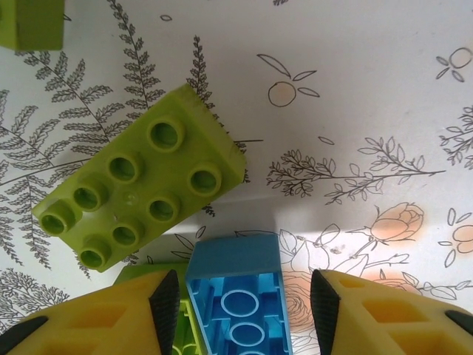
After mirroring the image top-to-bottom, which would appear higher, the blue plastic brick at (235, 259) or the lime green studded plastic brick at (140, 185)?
the blue plastic brick

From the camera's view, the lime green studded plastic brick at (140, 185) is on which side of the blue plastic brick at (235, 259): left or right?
left

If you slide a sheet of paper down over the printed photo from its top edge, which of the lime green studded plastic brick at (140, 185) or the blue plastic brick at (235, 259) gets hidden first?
the lime green studded plastic brick

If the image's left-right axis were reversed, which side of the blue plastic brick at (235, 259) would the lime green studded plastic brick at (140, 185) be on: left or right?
right

